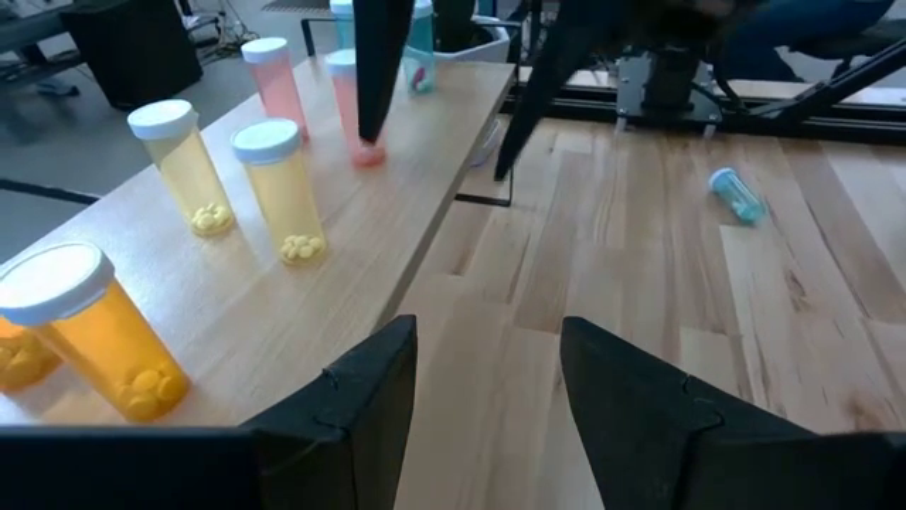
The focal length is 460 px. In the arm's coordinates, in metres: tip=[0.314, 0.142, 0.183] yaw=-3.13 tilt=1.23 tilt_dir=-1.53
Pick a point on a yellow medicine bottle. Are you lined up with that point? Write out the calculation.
Yellow medicine bottle: at (64, 298)
Where the gripper would land if it went straight down: below the picture
Offset right in the picture ~ -0.111 m
Offset up in the picture ~ 0.010 m
Picture right, in the arm's axes = (cos(yaw), sin(yaw)) = (cos(-3.13), sin(-3.13)) = (-1.000, -0.012)
Picture up, in the arm's axes = (-sin(yaw), cos(yaw)) = (0.012, -1.000)
Move = offset right * picture right + offset up * picture up = -0.111 * (-1.000, -0.012) + 0.010 * (0.012, -1.000) = (0.111, -0.009) m
New position = tip + move = (0.314, 0.142) + (0.111, -0.009) = (0.425, 0.133) m
Length of the move = sqrt(0.111**2 + (-0.009)**2) = 0.111 m
Lined up (within 0.02 m)? 0.111 >= 0.02, so no
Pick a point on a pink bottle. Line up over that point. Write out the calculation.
Pink bottle: at (265, 51)
Where the gripper would land if it went straight down: below the picture
Offset right in the picture ~ -0.121 m
Offset up in the picture ~ 0.205 m
Picture right, in the arm's axes = (cos(yaw), sin(yaw)) = (cos(-3.13), sin(-3.13)) = (-1.000, -0.012)
Picture up, in the arm's axes = (-sin(yaw), cos(yaw)) = (0.012, -1.000)
Move = offset right * picture right + offset up * picture up = -0.121 * (-1.000, -0.012) + 0.205 * (0.012, -1.000) = (0.123, -0.204) m
New position = tip + move = (0.314, 0.142) + (0.123, -0.204) = (0.437, -0.062) m
Length of the move = sqrt(0.123**2 + (-0.204)**2) = 0.238 m
Lined up to begin with (within 0.02 m)? 0.238 >= 0.02, so no
